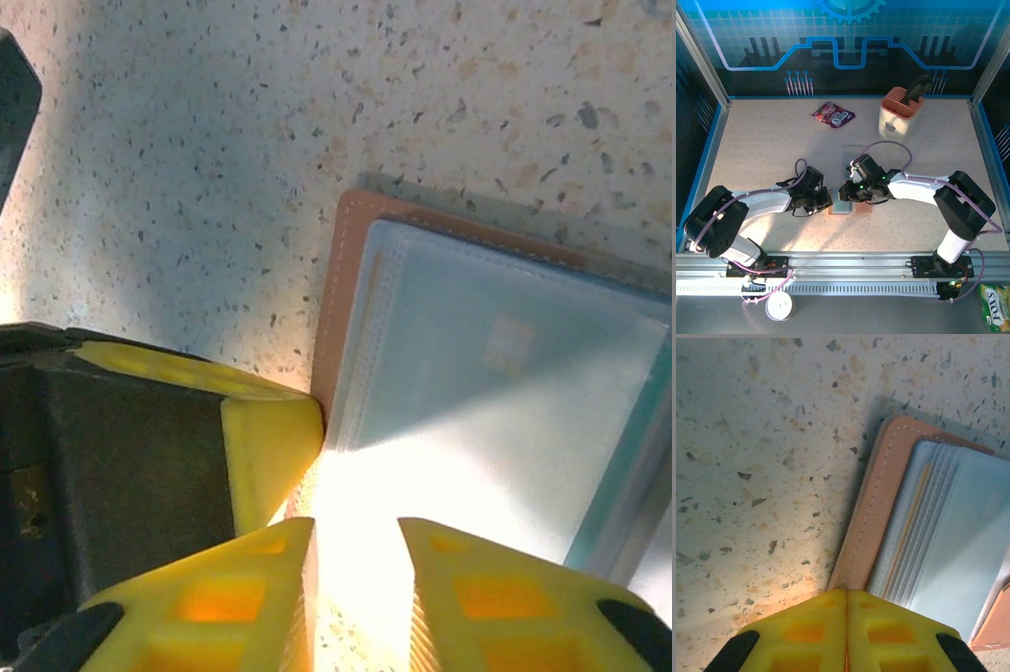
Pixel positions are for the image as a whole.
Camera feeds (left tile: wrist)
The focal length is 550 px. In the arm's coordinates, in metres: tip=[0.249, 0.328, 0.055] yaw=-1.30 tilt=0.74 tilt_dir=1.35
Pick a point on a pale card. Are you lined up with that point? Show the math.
Pale card: pixel (514, 380)
Going straight down, the gripper lands at: (443, 489)
Offset right in the picture ≈ 0.015 m
Offset up in the picture ≈ 0.025 m
Picture right, in the arm's axes = (cos(yaw), sin(yaw)) = (cos(-1.30), sin(-1.30)) = (0.267, -0.964)
Picture up, in the arm's axes = (-sin(yaw), cos(yaw)) = (0.964, 0.267)
Move = offset right × picture right + offset up × picture up = 0.015 × (0.267, -0.964) + 0.025 × (0.964, 0.267) = (0.028, -0.008) m
Target = tip + move = (0.249, 0.328) + (0.028, -0.008) = (0.277, 0.320) m
Length of the move = √(0.028² + (-0.008)²) = 0.029 m
Lined up (within 0.02 m)? 0.029 ≥ 0.02, so no
